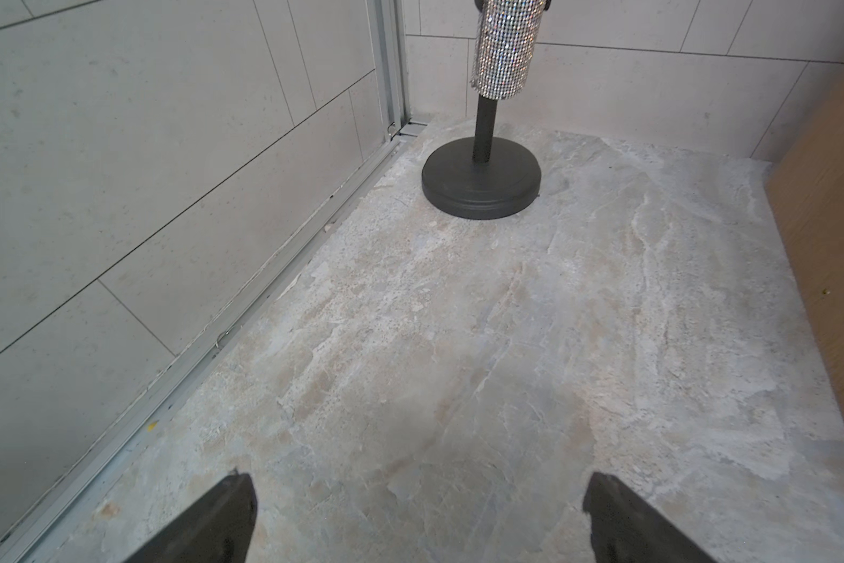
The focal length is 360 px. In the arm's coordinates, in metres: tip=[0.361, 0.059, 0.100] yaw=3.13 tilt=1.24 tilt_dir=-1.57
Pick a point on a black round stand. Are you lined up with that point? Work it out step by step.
Black round stand: at (480, 174)
Going straight down, the gripper lands at: (437, 550)
Offset right in the picture ≈ 0.048 m
Offset up in the picture ≈ 0.264 m
Picture right, in the arm's axes = (cos(yaw), sin(yaw)) = (cos(3.13), sin(3.13)) = (-1.000, 0.012)
Picture up, in the arm's axes = (-sin(yaw), cos(yaw)) = (-0.012, -1.000)
Move = offset right · picture right + offset up · picture up = 0.048 · (-1.000, 0.012) + 0.264 · (-0.012, -1.000) = (-0.051, -0.263) m
Target = tip + move = (0.361, 0.059) + (-0.051, -0.263) = (0.310, -0.204) m
Length of the move = √((-0.051)² + (-0.263)²) = 0.268 m
Lined up (within 0.02 m)? 0.268 ≥ 0.02, so no
